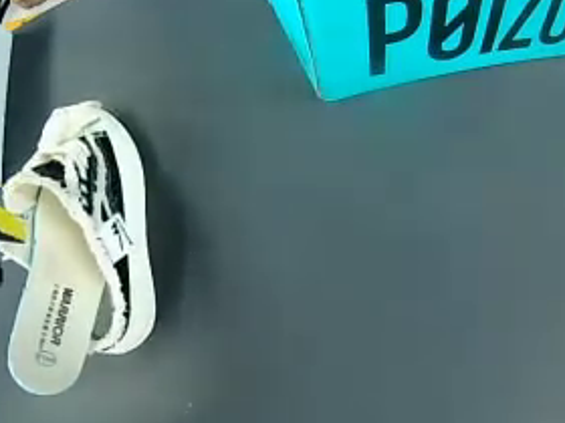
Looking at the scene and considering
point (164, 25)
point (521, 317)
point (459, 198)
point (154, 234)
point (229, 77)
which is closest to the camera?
point (521, 317)

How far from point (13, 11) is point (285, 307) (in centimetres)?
229.8

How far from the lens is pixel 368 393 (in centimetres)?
31.3

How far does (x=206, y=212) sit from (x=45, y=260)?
0.15 metres

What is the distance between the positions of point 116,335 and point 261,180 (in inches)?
7.29

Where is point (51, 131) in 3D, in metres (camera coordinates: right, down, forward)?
(-0.204, -0.081, 0.346)

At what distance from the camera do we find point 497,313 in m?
0.32

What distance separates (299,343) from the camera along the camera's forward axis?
1.097ft

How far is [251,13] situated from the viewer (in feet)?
1.47

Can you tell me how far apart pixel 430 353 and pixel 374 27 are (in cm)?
25.5

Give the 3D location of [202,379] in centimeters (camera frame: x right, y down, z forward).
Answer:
(-6.5, 14.2, 33.6)

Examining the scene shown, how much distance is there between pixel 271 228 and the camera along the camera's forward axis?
1.209ft

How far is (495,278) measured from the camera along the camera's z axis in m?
0.33

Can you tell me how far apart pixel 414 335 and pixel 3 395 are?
426 millimetres

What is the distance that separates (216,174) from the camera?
39.3 cm

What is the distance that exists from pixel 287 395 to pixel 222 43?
36.0 centimetres

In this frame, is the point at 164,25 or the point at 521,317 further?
the point at 164,25

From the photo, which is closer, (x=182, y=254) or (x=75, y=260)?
(x=75, y=260)

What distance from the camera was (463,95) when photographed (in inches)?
14.90

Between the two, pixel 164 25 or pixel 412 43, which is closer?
pixel 412 43

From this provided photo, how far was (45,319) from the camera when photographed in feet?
0.94

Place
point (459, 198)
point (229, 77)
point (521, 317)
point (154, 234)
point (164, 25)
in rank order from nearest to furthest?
point (521, 317) < point (459, 198) < point (154, 234) < point (229, 77) < point (164, 25)

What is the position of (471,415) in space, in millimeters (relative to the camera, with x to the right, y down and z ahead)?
(165, 151, 295)
